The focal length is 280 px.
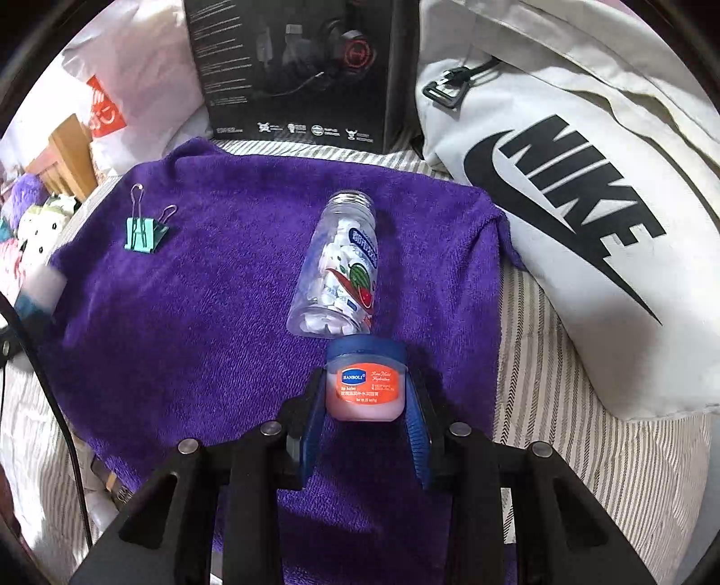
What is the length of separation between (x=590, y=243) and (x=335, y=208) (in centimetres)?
13.3

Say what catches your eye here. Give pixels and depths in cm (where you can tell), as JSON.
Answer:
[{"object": "teal binder clip", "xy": [144, 232], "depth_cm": 15.7}, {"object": "clear pill bottle", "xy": [335, 266]}, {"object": "grey Nike bag", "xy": [585, 203], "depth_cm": 9.4}, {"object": "small pink lip balm jar", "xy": [366, 387], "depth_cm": 10.7}]

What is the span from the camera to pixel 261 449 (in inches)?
2.64

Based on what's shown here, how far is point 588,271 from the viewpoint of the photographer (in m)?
0.104

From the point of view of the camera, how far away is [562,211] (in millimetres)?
107

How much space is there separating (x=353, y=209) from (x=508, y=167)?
9.2 cm

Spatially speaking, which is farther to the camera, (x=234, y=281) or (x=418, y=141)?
(x=418, y=141)

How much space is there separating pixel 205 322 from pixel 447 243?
146 mm

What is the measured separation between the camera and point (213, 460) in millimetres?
66

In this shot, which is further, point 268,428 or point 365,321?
point 365,321

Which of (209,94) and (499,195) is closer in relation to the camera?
(499,195)

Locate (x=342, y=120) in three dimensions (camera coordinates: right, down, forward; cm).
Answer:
(-2.1, -16.7, 20.8)

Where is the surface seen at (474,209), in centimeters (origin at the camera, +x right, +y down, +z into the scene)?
(6.1, -5.5, 14.1)

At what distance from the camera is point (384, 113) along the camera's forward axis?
0.633 feet

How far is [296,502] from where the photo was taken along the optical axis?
0.098 meters

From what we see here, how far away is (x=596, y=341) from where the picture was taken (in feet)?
0.371

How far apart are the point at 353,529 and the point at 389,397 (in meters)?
0.066

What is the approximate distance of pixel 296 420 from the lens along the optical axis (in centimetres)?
8.2
